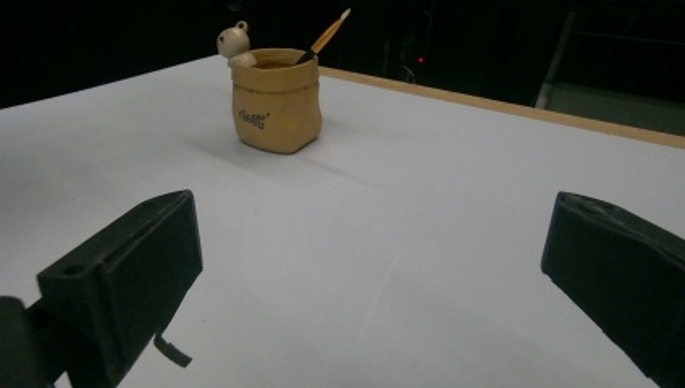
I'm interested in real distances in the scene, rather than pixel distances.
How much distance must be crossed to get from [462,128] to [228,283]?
0.917ft

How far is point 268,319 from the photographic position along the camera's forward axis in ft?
0.583

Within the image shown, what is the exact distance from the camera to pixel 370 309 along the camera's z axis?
18.2 centimetres

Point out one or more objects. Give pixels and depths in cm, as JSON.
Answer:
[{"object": "cup", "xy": [275, 101], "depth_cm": 29.3}]

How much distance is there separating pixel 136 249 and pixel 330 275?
0.147 meters

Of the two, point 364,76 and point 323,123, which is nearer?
point 323,123

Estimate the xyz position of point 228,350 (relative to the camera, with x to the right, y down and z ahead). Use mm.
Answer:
(-53, 73, 164)

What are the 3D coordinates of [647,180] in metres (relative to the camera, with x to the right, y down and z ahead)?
(0.244, -0.011, 0.278)

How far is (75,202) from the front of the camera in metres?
0.264

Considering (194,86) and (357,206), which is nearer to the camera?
(357,206)

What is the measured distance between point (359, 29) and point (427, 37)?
1.712 feet

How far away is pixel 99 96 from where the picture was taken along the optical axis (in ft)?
1.509

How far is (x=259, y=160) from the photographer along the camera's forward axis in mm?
313

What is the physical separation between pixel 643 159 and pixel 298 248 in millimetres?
311

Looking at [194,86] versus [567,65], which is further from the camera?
[567,65]

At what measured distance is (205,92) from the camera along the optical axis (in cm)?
46.8

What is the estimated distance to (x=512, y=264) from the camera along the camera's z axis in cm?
20.6

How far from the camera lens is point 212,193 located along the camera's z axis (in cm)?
27.3
